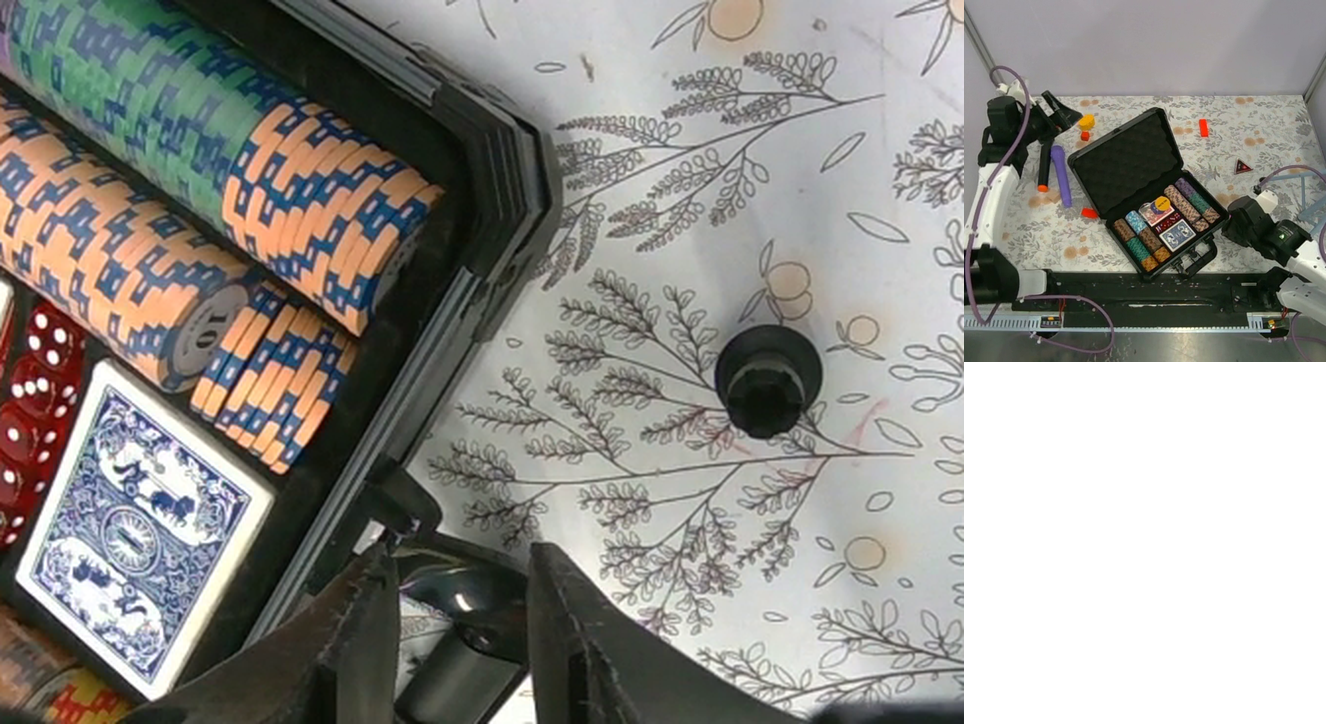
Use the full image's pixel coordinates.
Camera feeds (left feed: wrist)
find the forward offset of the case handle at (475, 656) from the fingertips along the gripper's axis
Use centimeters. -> 2.5 cm.
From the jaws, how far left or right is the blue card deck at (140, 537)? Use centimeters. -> 9.6 cm left.
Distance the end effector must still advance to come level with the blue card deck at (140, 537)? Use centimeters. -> 6.1 cm.
